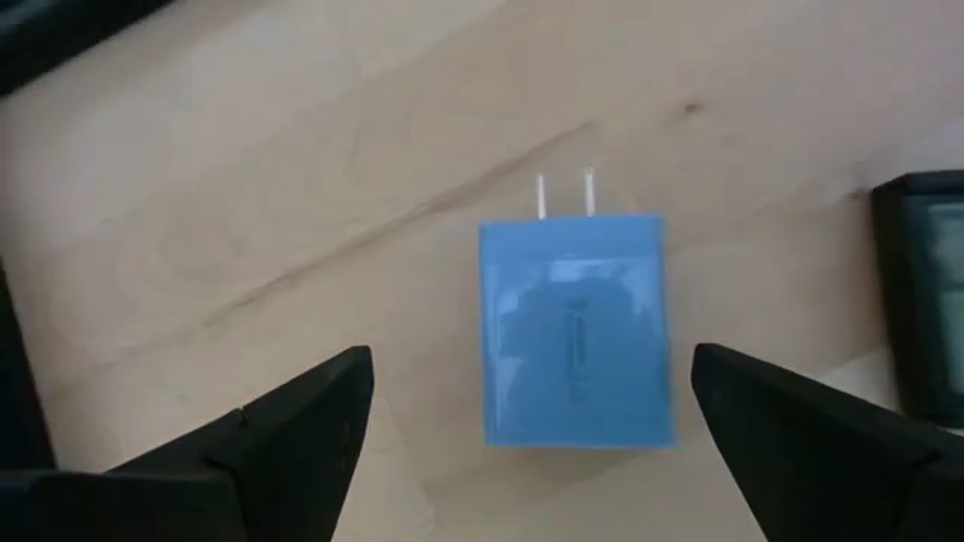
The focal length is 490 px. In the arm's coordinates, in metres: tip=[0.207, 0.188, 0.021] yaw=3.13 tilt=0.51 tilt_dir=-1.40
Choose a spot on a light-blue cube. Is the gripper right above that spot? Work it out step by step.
Light-blue cube: at (573, 334)
Where the gripper would land: (531, 360)
Error right in the image ≈ 0.010 m
Error up in the image ≈ 0.006 m
Image right, in the arm's axes = (cos(yaw), sin(yaw)) = (cos(3.13), sin(3.13)) = (-1.000, 0.012)
Image up, in the arm's axes = (-sin(yaw), cos(yaw)) = (-0.012, -1.000)
Move = error right · image right + error up · image up = 0.010 · (-1.000, 0.012) + 0.006 · (-0.012, -1.000) = (-0.010, -0.006) m
Target = tip + move = (0.207, 0.188) + (-0.010, -0.006) = (0.197, 0.182) m
Length of the move = √((-0.010)² + (-0.006)²) = 0.012 m
Lined up (within 0.02 m)? 0.012 < 0.02, so yes
